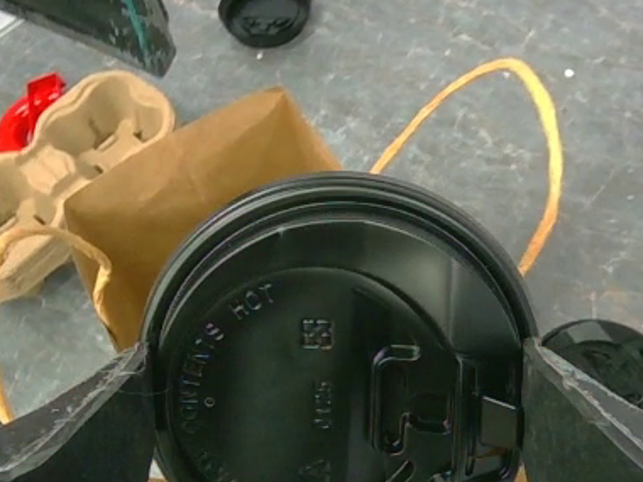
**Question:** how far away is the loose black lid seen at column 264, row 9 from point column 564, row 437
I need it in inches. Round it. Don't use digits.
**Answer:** Twenty-seven inches

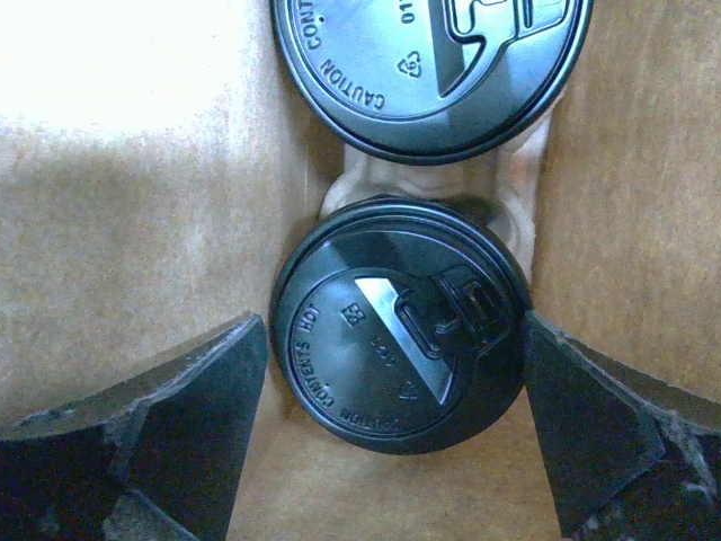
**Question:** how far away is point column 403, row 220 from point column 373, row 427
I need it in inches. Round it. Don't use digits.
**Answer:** Three inches

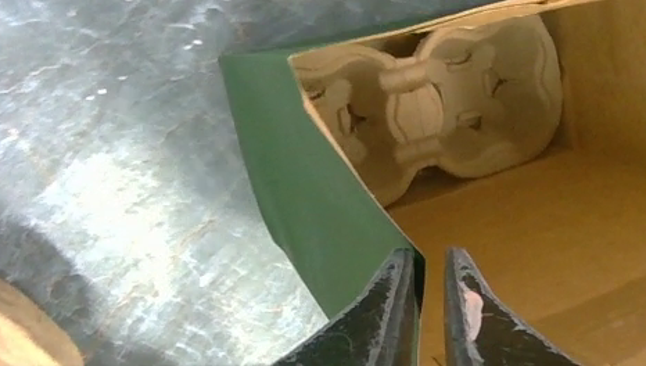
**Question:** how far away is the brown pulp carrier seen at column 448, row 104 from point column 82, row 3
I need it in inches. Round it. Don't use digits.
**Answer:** Nine inches

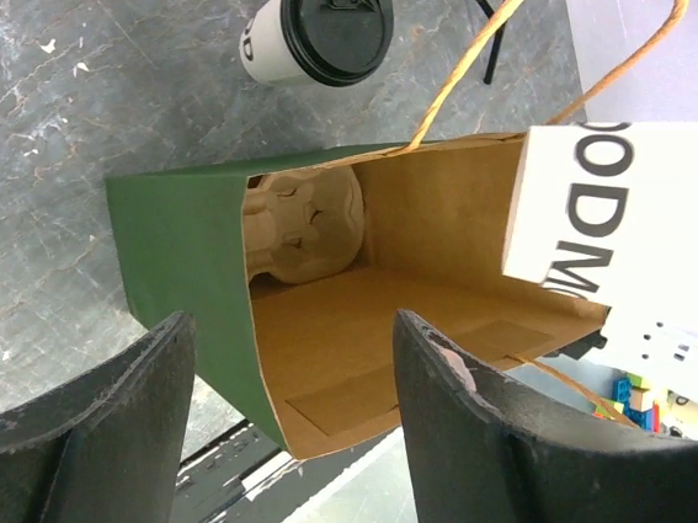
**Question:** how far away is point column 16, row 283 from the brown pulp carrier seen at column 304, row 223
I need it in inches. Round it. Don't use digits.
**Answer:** Nine inches

